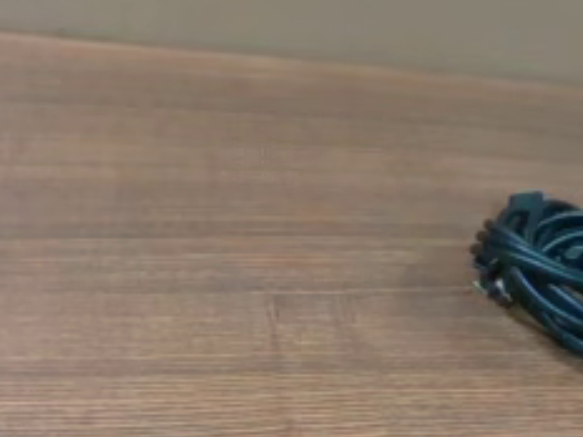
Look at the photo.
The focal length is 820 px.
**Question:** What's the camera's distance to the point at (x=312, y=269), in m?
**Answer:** Estimated at 0.415 metres.

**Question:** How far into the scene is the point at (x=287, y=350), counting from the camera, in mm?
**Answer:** About 365 millimetres.

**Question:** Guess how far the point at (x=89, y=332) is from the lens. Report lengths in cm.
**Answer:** I'd say 35.9 centimetres.

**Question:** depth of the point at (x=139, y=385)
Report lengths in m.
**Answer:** The camera is 0.339 metres from the point at (x=139, y=385).

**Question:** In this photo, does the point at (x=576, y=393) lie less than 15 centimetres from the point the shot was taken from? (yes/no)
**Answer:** No

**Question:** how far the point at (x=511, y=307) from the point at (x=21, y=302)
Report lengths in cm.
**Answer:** roughly 23.1 centimetres

